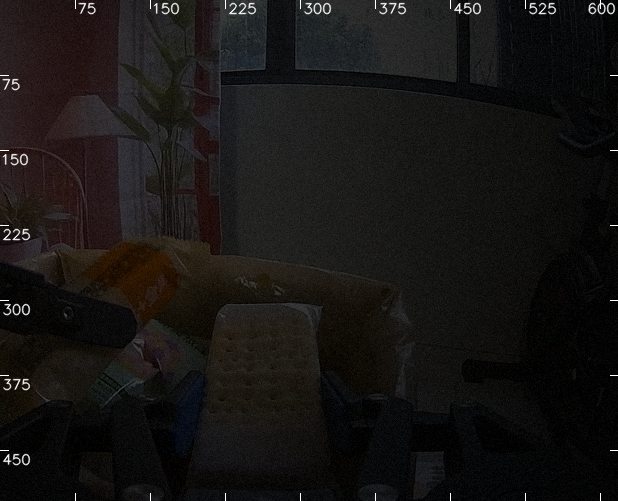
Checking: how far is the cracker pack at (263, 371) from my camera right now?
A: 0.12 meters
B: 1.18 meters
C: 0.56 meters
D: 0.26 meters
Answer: A
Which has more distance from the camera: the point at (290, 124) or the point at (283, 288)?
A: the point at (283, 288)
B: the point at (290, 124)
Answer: B
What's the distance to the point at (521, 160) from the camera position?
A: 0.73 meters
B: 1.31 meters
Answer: B
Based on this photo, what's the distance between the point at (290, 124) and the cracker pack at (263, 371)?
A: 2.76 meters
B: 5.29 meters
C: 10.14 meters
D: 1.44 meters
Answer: D
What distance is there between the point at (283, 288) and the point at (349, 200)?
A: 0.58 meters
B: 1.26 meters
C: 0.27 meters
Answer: B
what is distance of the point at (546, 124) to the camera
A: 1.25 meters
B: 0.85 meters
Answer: A
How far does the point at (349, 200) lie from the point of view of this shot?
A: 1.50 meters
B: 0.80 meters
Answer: A
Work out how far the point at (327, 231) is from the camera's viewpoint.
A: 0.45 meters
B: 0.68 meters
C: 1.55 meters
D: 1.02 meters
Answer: C
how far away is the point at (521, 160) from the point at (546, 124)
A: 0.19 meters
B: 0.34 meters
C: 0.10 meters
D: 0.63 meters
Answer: A
